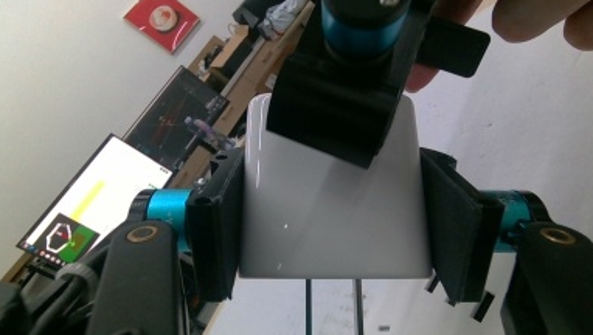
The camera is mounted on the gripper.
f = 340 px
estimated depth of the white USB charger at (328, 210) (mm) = 78
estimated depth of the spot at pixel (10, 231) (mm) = 2142
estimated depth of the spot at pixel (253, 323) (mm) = 352
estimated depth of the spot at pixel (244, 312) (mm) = 385
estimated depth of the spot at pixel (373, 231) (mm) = 77
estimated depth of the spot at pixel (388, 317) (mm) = 171
